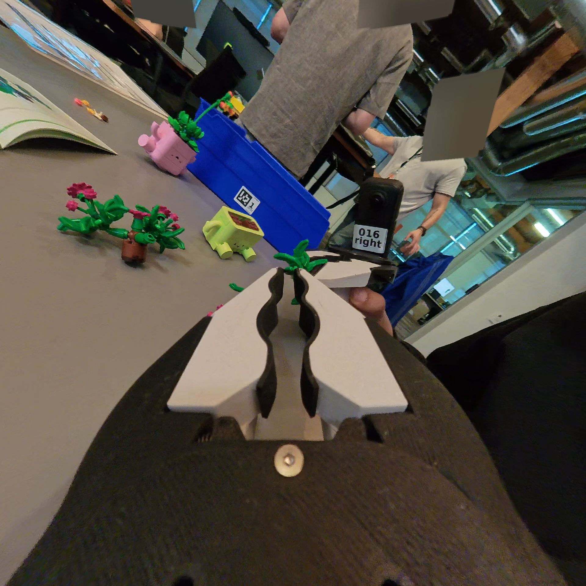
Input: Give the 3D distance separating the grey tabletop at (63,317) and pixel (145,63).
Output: Roughly 298.3 centimeters
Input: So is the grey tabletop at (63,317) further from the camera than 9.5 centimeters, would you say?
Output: Yes
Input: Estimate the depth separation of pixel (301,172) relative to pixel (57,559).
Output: Roughly 109.9 centimeters
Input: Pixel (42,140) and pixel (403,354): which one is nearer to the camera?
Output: Pixel (403,354)
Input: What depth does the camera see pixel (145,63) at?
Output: Roughly 208.0 centimeters
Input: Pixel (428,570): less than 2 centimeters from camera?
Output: No
